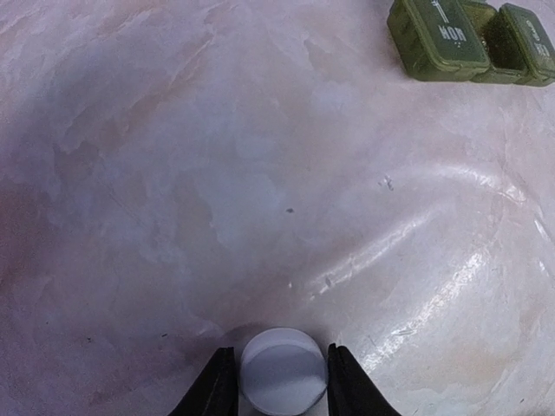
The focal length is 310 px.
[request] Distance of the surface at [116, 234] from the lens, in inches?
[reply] 3.9
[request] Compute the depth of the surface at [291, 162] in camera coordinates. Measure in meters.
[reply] 0.104
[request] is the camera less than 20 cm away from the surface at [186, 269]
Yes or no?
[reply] yes
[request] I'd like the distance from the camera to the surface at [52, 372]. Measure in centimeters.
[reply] 9.1
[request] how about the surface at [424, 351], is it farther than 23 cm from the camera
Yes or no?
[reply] no
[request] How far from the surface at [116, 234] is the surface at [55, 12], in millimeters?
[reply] 125
